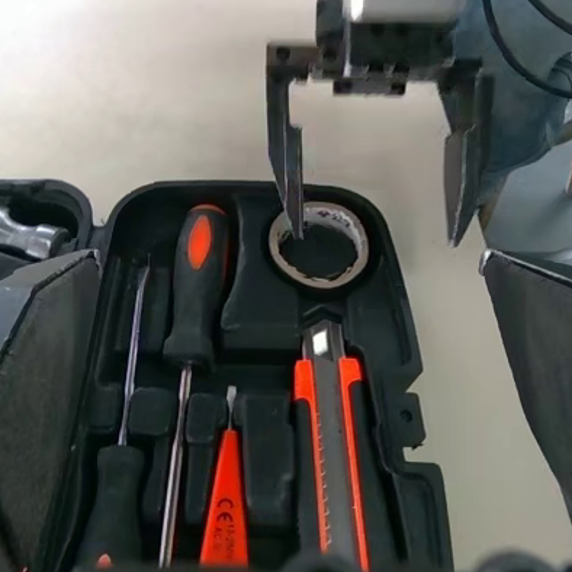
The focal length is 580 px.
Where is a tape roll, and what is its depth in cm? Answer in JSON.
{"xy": [331, 217], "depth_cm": 27.5}
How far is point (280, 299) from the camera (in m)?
0.248
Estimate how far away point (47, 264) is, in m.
0.090
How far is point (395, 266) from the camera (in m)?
0.255
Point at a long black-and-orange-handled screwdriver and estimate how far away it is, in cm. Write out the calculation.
Position in the image: (331, 521)
Endpoints: (299, 449), (356, 446)
Apparent size = √((356 − 299)² + (449 − 446)²) = 57 px
True size ≈ 2.1 cm
Depth = focal length × true size / apparent size = 580 × 2.1 / 57 = 21.4 cm
